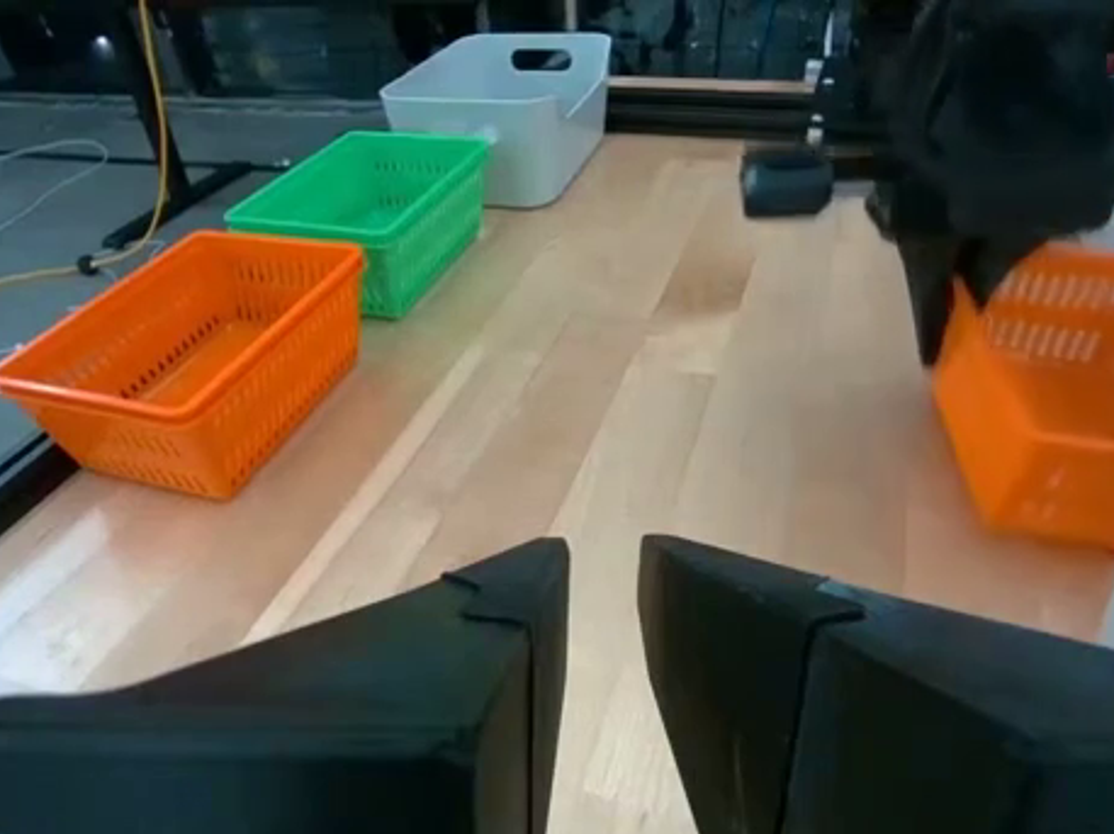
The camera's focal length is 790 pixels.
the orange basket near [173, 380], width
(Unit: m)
0.173 m
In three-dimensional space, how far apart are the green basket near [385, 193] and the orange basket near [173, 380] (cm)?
22.7 cm
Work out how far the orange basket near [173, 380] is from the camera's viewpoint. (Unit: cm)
44.8 cm
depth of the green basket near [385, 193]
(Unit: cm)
58.7 cm
